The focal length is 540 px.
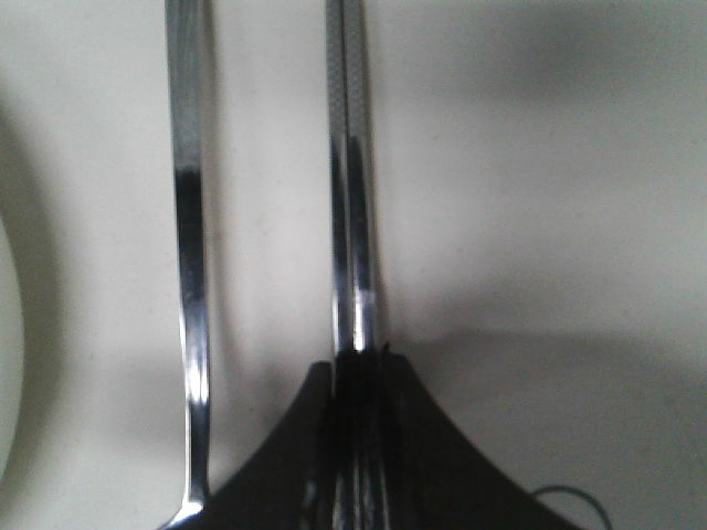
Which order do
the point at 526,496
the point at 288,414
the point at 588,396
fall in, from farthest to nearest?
the point at 588,396
the point at 288,414
the point at 526,496

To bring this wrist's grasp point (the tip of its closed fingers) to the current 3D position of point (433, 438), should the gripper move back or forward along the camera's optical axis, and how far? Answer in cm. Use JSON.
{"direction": "back", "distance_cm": 3.5}

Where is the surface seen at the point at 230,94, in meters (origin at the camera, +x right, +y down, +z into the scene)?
(-0.028, -0.037, 0.130)

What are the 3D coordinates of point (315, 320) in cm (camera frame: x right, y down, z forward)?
(-0.8, 1.6, 12.9)

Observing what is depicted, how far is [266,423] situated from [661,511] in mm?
91

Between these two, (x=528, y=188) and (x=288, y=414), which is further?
(x=528, y=188)

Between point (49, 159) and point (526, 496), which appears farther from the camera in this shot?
point (49, 159)

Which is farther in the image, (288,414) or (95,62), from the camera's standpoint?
(95,62)

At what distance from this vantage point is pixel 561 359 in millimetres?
123

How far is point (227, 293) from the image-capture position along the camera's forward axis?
0.13 metres

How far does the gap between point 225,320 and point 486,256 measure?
2.50 inches

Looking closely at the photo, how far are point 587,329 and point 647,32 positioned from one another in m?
0.07

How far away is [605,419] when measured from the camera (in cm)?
12.2

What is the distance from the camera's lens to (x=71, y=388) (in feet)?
0.45

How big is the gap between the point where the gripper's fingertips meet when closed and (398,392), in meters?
0.02

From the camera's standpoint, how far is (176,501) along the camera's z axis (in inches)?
5.27

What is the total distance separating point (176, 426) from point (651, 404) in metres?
0.11

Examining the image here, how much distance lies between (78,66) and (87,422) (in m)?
0.09

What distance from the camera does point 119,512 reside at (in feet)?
0.45

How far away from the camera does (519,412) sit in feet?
0.41

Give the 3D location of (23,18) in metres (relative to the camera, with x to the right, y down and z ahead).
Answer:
(-0.081, -0.058, 0.136)

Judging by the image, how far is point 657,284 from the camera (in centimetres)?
12.0

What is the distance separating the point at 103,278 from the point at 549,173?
0.11m

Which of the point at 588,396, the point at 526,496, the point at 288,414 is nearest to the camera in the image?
the point at 526,496

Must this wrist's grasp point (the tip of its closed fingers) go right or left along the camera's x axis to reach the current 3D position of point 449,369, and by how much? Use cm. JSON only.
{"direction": "right", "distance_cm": 2.0}

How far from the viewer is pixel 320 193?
0.13m

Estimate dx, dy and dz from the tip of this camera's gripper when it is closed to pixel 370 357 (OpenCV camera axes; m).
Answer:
(0.002, -0.008, 0.007)
